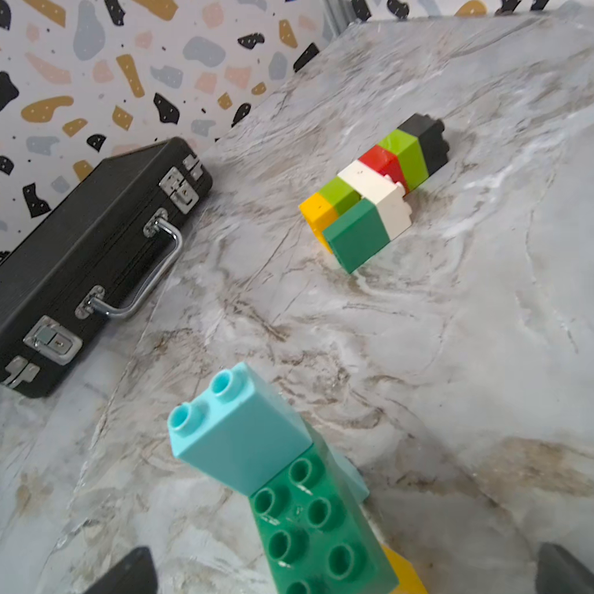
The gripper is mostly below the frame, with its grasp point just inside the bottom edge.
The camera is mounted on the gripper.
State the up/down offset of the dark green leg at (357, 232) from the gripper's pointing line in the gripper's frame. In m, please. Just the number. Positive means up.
+0.033

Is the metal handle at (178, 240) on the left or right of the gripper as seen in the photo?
left

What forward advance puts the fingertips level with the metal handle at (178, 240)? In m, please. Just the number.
0.357

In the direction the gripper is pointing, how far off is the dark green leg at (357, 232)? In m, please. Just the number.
0.210

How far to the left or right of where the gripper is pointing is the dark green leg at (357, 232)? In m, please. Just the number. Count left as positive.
-0.004

